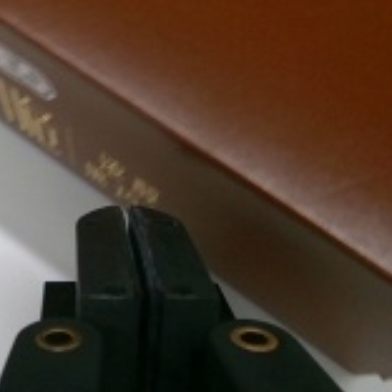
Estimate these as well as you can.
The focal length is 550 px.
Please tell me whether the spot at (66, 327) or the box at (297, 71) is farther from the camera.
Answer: Farther: the box at (297, 71)
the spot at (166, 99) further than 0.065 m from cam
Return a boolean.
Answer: true
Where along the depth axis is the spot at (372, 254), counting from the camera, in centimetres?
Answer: Close to 9.0 cm.
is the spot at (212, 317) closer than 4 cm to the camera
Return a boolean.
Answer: false
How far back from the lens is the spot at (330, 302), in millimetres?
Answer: 110 mm.
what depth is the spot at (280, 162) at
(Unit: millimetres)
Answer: Maybe 93 mm.
